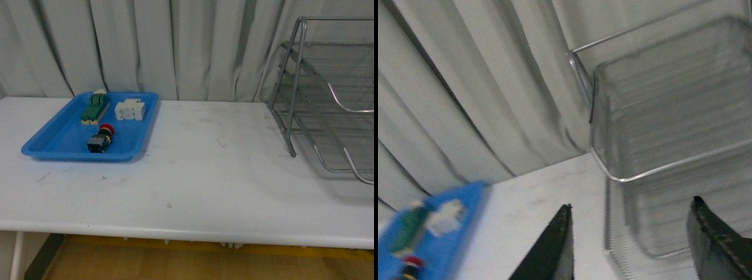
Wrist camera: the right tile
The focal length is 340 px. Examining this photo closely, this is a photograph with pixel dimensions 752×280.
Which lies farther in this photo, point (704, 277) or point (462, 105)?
point (462, 105)

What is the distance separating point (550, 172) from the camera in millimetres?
722

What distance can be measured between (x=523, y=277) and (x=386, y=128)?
31.61 inches

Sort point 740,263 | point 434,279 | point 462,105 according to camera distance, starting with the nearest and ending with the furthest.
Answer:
1. point 740,263
2. point 434,279
3. point 462,105

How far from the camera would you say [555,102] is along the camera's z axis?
689mm

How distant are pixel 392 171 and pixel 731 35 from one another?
2.650ft

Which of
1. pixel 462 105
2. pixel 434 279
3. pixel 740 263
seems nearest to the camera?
pixel 740 263

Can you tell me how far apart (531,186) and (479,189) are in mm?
133

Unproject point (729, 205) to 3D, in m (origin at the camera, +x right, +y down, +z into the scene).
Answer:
(0.228, 0.092, 0.453)

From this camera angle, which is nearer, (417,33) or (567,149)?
(417,33)

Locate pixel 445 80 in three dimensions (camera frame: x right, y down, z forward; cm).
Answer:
(-23.7, -12.0, 68.4)

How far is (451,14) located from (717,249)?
0.640 meters

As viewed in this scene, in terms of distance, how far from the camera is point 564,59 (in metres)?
0.631

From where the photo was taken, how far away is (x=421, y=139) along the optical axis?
2.567 feet

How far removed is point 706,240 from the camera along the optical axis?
0.082m

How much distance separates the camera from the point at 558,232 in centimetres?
8.6

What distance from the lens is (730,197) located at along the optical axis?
0.464 meters

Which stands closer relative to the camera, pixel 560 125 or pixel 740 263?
pixel 740 263

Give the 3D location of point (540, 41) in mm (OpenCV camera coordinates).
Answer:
(-43, -179, 608)

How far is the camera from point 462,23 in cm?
62.2

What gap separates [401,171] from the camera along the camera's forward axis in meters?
0.858

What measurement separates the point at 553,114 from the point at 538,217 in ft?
0.722

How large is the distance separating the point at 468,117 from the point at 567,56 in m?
0.291
